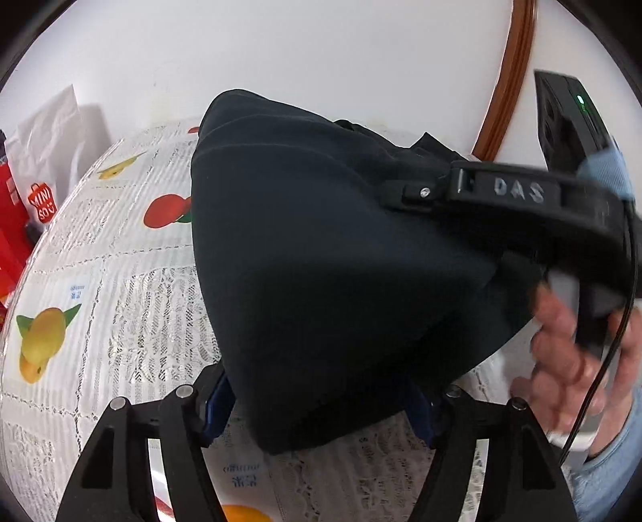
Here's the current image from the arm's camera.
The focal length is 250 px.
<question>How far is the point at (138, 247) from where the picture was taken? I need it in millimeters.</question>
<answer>165 mm</answer>
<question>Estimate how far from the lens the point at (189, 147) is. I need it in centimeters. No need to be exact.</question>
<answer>29 cm</answer>
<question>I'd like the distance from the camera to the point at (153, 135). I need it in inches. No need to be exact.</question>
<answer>13 in</answer>
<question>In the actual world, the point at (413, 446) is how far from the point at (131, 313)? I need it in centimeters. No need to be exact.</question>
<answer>18 cm</answer>
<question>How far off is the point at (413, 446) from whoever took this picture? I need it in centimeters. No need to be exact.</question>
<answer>10 cm</answer>
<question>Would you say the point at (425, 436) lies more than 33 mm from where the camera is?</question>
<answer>Yep</answer>
